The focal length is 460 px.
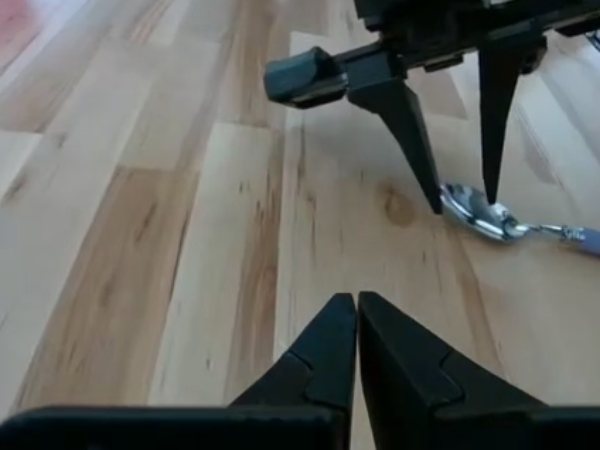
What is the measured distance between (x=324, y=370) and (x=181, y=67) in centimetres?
30.2

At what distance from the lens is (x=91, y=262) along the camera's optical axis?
0.20 m

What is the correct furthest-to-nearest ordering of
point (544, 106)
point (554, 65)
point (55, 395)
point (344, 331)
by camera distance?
point (554, 65) → point (544, 106) → point (55, 395) → point (344, 331)

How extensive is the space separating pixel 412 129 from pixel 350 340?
179mm

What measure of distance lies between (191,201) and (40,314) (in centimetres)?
8.5

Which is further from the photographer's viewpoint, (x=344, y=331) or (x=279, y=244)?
(x=279, y=244)

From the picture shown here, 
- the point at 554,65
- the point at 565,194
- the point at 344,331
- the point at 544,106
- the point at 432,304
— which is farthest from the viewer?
the point at 554,65

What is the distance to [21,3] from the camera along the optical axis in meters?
0.36

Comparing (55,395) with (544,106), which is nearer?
(55,395)

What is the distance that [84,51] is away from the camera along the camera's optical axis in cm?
32.1

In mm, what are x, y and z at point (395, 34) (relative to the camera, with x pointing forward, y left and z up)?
(232, -48, 96)

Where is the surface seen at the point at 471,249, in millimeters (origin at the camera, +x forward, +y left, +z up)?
(237, -90, -13)

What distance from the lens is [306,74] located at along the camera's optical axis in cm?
24.5

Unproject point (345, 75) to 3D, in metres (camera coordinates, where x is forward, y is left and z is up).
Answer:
(0.251, -0.025, 0.081)

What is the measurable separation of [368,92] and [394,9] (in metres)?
0.04

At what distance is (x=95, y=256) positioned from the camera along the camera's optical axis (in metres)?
0.20

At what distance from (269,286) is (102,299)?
2.72 inches

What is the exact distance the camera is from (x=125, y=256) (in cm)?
20.6

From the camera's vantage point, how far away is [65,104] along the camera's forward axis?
0.28 m

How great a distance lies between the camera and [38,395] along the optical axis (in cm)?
16.1

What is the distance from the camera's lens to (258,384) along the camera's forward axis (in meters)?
0.06

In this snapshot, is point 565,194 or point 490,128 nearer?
point 490,128

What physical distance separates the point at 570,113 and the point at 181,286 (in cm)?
33.1
